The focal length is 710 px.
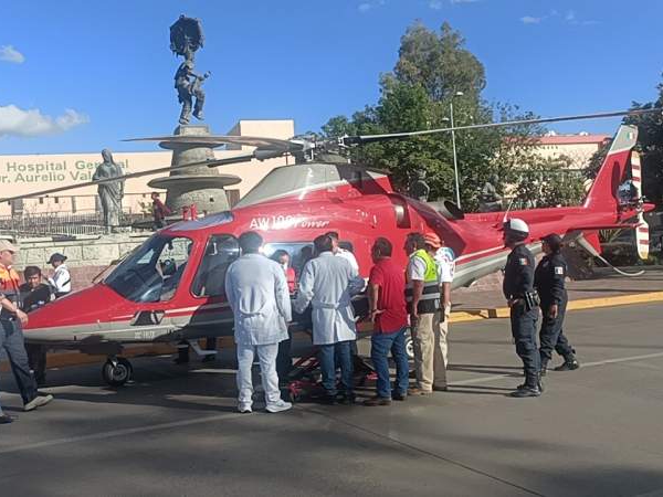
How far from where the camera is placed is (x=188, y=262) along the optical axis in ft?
26.9

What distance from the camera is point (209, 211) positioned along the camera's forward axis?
2280 cm

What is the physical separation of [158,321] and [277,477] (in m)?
3.49

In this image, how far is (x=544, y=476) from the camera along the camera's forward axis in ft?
15.8

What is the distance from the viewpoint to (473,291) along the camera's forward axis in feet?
60.9

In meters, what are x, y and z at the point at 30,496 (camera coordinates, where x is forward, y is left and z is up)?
(4.73, 2.04, -1.68)

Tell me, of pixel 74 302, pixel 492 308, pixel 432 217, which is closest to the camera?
pixel 74 302

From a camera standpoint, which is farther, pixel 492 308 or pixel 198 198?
pixel 198 198

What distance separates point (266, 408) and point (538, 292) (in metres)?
3.18

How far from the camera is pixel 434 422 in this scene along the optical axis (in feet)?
20.8

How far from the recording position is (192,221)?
344 inches

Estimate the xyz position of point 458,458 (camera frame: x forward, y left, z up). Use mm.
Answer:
(5263, -935, -1558)

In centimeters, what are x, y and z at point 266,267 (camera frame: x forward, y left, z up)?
(686, 63, -19)

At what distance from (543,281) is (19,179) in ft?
198

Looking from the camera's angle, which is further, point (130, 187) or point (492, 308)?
point (130, 187)

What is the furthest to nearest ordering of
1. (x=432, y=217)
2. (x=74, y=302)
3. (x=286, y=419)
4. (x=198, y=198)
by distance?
(x=198, y=198) → (x=432, y=217) → (x=74, y=302) → (x=286, y=419)

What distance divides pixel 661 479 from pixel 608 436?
100cm

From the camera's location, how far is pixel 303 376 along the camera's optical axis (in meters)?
8.04

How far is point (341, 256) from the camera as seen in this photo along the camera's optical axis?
7.33 m

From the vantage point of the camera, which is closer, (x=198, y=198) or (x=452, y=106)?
(x=198, y=198)

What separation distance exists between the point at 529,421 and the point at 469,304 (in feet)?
31.4

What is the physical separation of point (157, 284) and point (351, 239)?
2546mm

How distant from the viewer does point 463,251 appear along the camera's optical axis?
1047cm
